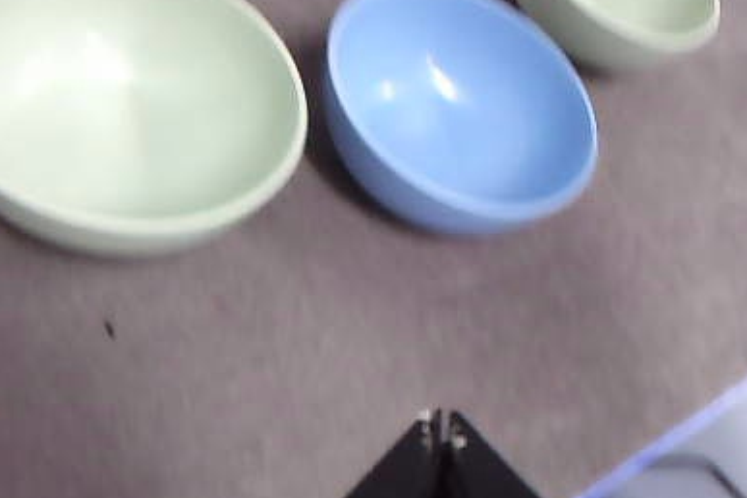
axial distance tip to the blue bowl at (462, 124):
35 centimetres.
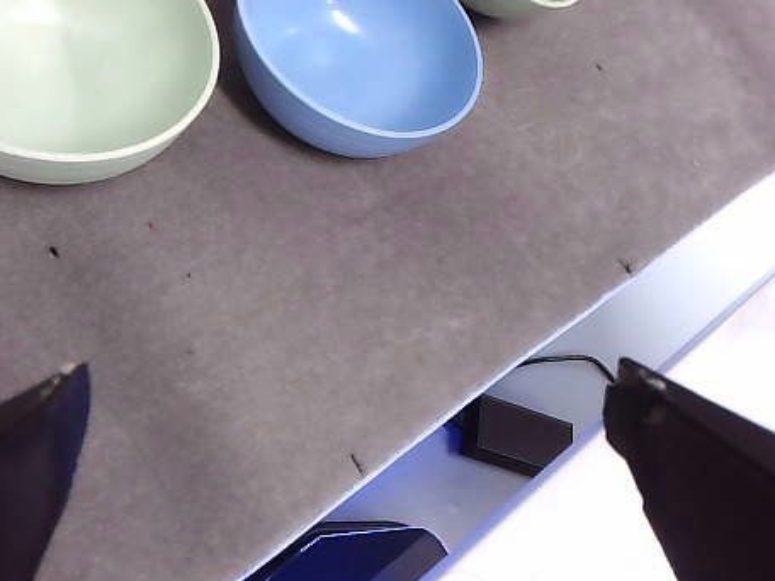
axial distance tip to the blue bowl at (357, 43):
36 centimetres.
